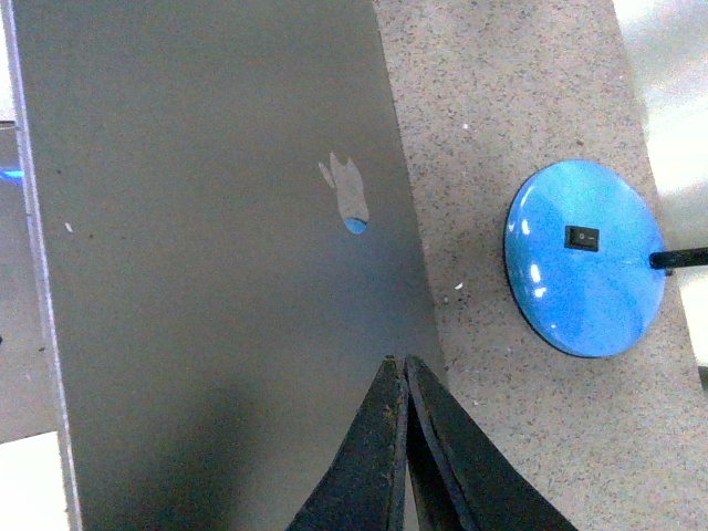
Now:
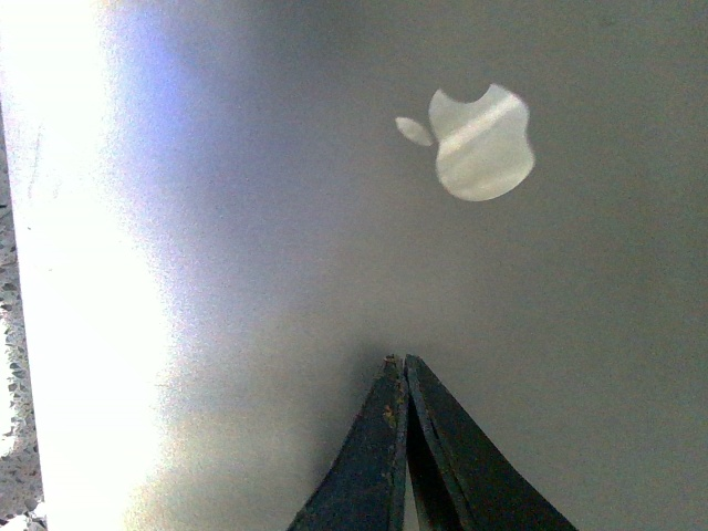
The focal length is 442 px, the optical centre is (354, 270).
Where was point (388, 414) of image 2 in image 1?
on the gripper
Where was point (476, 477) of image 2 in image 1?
on the gripper
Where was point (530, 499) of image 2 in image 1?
on the gripper
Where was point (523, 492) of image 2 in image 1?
on the gripper
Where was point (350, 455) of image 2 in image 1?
on the gripper
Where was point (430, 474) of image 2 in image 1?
on the gripper
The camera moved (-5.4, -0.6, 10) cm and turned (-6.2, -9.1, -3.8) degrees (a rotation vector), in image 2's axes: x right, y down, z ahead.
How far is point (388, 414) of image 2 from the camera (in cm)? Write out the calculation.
Same point in image 1: it moves with the camera, so can't triangulate
Depth by eye ≈ 7.6 cm
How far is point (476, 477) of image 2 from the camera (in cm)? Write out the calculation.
Same point in image 1: it moves with the camera, so can't triangulate
Depth by eye ≈ 6.4 cm
